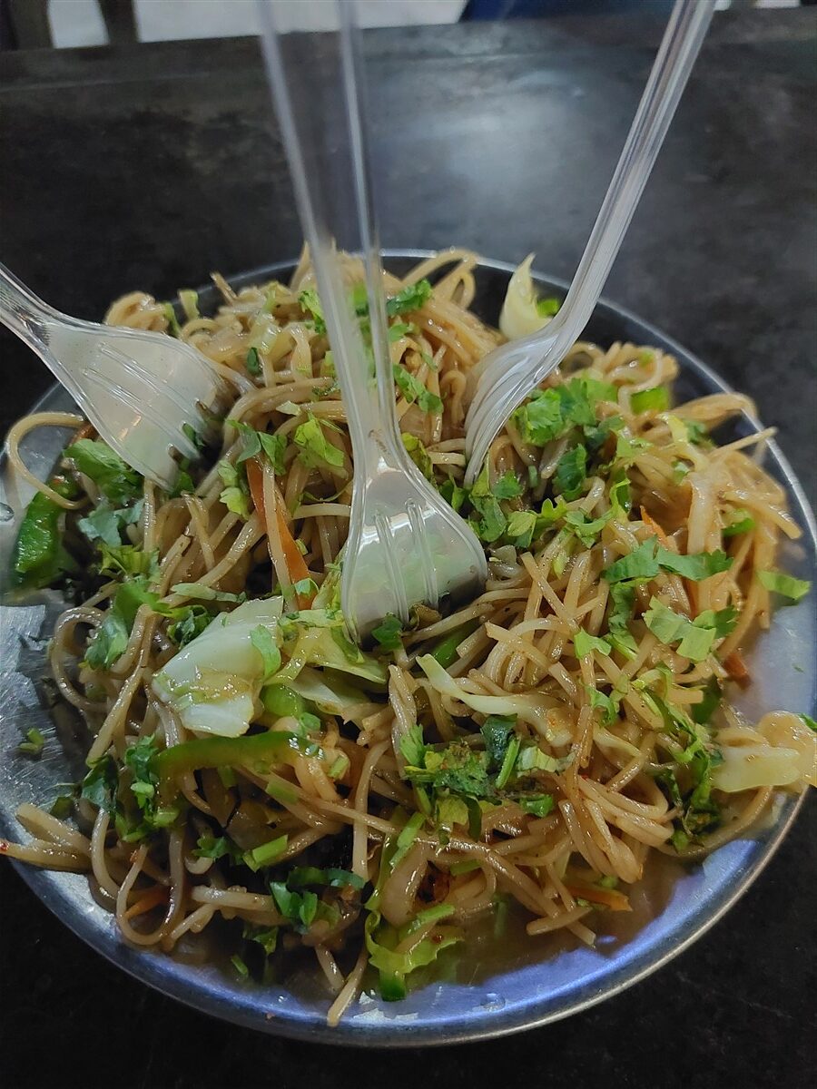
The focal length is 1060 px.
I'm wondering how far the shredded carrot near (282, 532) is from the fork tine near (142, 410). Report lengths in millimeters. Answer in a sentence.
The estimated distance from the shredded carrot near (282, 532) to the fork tine near (142, 410) is 48 millimeters.
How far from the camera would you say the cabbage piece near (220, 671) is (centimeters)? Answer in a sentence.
Looking through the camera, the cabbage piece near (220, 671) is about 24.2 centimeters away.
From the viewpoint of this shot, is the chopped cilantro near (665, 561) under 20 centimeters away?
Nope
